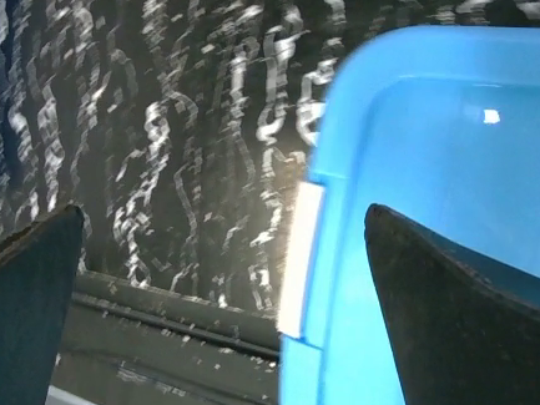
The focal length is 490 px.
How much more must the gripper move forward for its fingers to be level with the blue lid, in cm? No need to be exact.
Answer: 6 centimetres
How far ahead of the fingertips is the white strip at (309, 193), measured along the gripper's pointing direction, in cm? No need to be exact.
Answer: 6 centimetres
